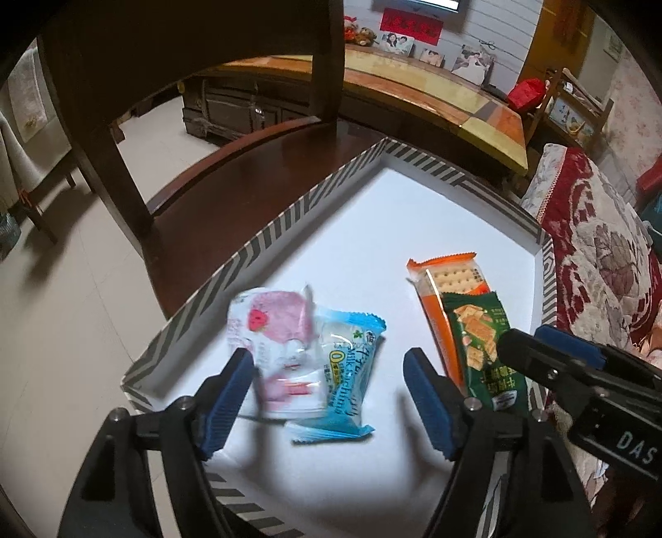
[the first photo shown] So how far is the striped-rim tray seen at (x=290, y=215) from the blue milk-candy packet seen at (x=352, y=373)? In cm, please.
Around 11.3 centimeters.

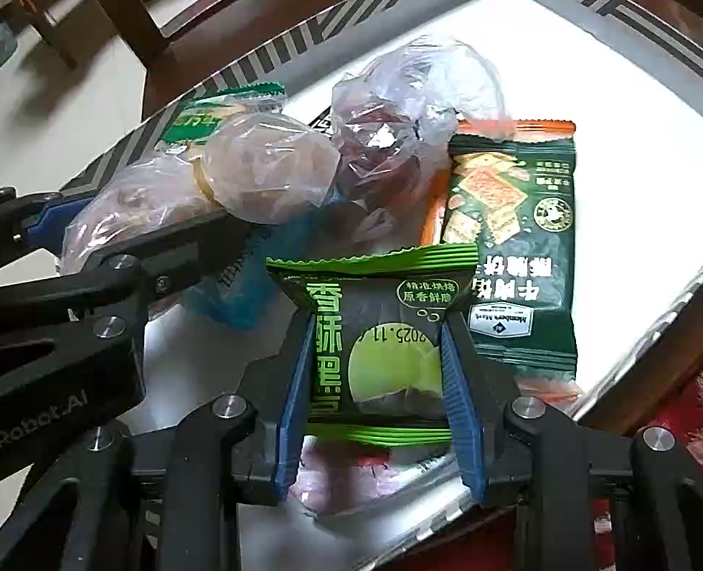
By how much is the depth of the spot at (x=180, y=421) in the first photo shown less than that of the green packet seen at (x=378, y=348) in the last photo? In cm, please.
5.0 centimeters.

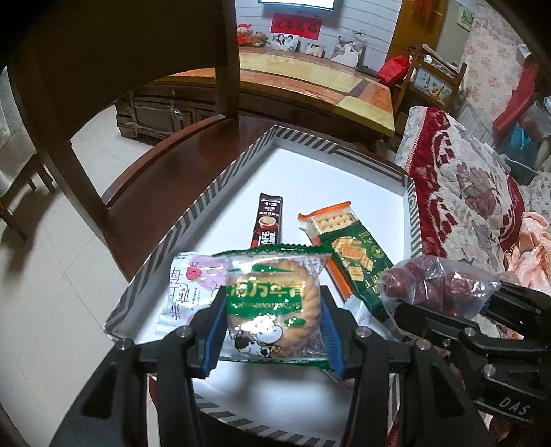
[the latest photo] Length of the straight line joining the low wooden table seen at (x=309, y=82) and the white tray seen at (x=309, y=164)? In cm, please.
Around 47.3 centimeters.

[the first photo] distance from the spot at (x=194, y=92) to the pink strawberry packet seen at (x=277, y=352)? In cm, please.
Around 128.3 centimeters.

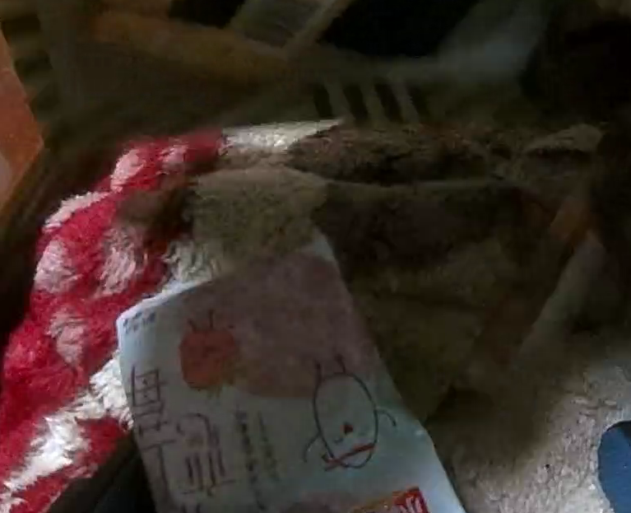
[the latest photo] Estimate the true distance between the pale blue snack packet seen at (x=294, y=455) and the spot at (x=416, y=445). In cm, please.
Around 2.2 centimeters.

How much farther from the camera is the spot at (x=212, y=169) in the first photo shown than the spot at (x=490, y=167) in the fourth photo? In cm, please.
9.9 centimeters.

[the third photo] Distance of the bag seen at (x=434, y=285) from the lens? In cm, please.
Around 8.6 centimeters.

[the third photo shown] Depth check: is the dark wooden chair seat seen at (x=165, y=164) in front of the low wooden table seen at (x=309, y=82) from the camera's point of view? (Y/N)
Y.

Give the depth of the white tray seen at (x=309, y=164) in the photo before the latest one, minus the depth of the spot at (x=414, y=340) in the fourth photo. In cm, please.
17.4 centimeters.

